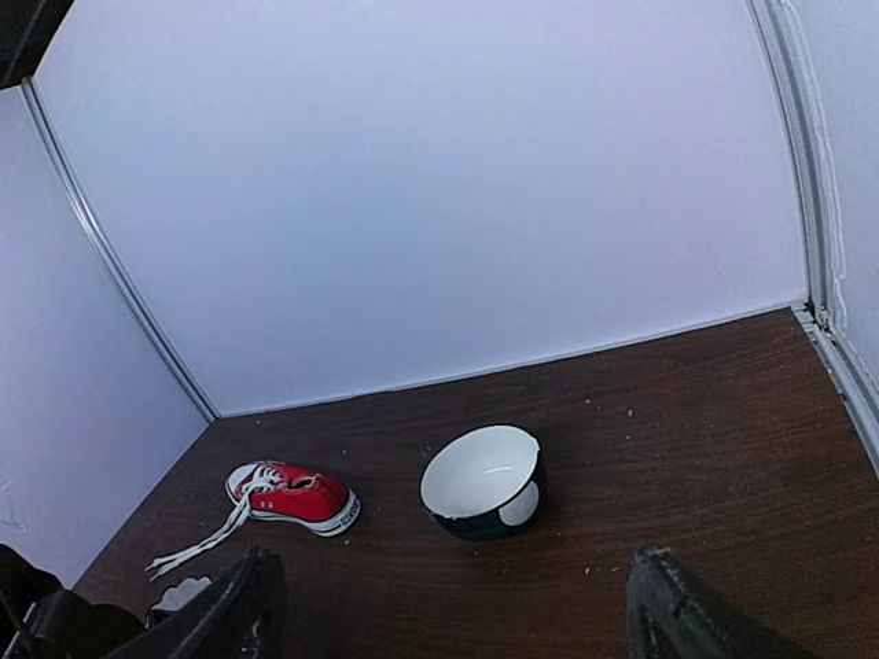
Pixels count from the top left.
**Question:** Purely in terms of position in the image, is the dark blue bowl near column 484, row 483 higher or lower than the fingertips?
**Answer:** In the image, the dark blue bowl near column 484, row 483 appears higher than the fingertips.

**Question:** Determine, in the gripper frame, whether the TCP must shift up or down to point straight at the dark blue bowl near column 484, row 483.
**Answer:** It's down in the gripper's frame.

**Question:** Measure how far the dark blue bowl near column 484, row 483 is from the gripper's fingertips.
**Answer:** 34.6cm in a straight line.

